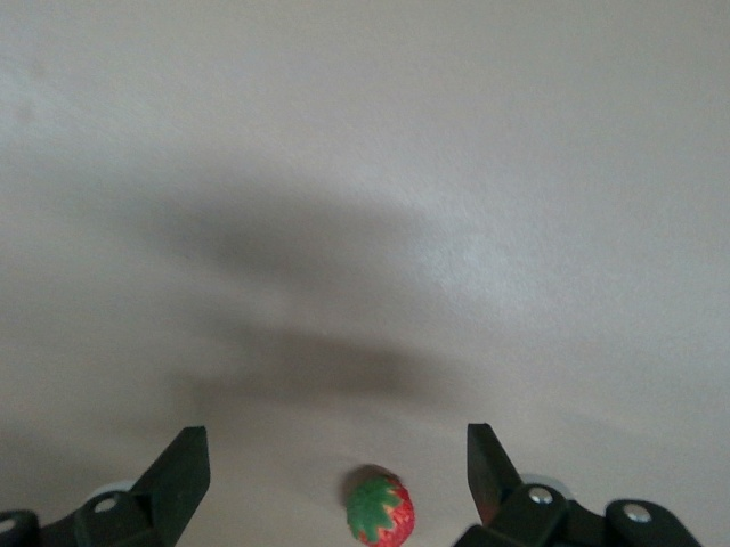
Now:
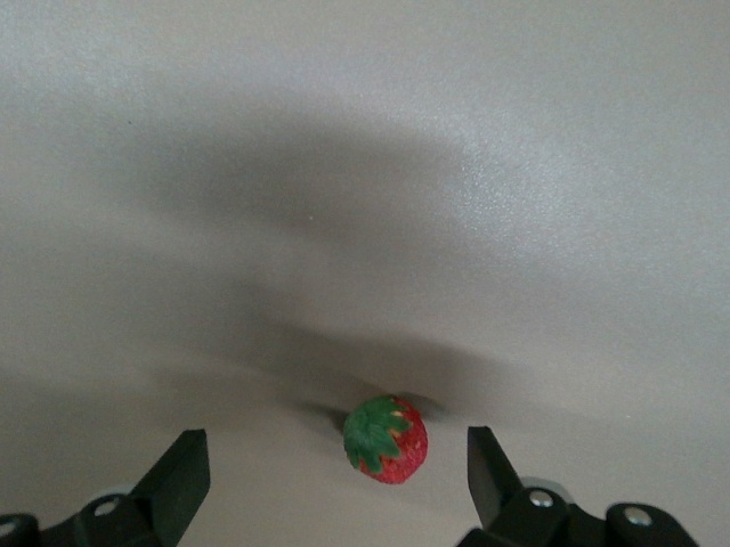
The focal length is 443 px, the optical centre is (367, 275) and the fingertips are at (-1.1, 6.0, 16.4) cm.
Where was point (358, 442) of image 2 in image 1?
[359, 516]
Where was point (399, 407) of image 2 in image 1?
[392, 486]
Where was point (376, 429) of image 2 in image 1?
[374, 505]
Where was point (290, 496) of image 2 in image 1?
out of view
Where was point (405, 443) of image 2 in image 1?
[396, 517]
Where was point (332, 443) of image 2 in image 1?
[335, 516]
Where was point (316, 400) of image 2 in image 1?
[319, 465]
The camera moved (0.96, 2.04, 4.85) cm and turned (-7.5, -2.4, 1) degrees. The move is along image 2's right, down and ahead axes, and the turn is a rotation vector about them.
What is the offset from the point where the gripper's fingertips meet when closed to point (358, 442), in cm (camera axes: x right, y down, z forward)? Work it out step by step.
In image 1: (359, 516)
Lens distortion: small
Corrected for the turn = (359, 516) rotated by (7.5, 2.4, -1) degrees = (381, 445)
Disparity in x = 381 - 358 = 23 px
Pixels from centre = 381 - 367 = 14 px
Depth = (focal length * move right - pixels from centre * move ahead) / disparity = (443 * 0.96 - 14 * 4.85) / 23 = (425.28 - 67.9) / 23 = 357.38 / 23 = 15.5 cm
Right of the camera = (x - centre x) * depth / focal length = (358 - 367) * 15.5 / 443 = -0.3 cm
Down from the camera = (y - centre y) * depth / focal length = (442 - 275) * 15.5 / 443 = 5.8 cm
From the fingertips = (right, down, depth) - fingertips = (-0.3, 5.8, 15.5) - (-1.1, 6.0, 16.4) = (0.8, -0.2, -0.9) cm
Between the fingers? yes
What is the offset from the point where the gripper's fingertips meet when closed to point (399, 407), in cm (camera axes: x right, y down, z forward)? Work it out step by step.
In image 1: (392, 486)
Lens distortion: small
Corrected for the turn = (392, 486) rotated by (7.5, 2.4, -1) degrees = (412, 419)
Disparity in x = 412 - 399 = 13 px
Pixels from centre = 412 - 367 = 45 px
Depth = (focal length * move right - pixels from centre * move ahead) / disparity = (443 * 0.96 - 45 * 4.85) / 13 = (425.28 - 218.25) / 13 = 207.03 / 13 = 15.9 cm
Right of the camera = (x - centre x) * depth / focal length = (399 - 367) * 15.9 / 443 = 1.1 cm
Down from the camera = (y - centre y) * depth / focal length = (407 - 275) * 15.9 / 443 = 4.7 cm
From the fingertips = (right, down, depth) - fingertips = (1.1, 4.7, 15.9) - (-1.1, 6.0, 16.4) = (2.2, -1.3, -0.5) cm
Between the fingers? maybe
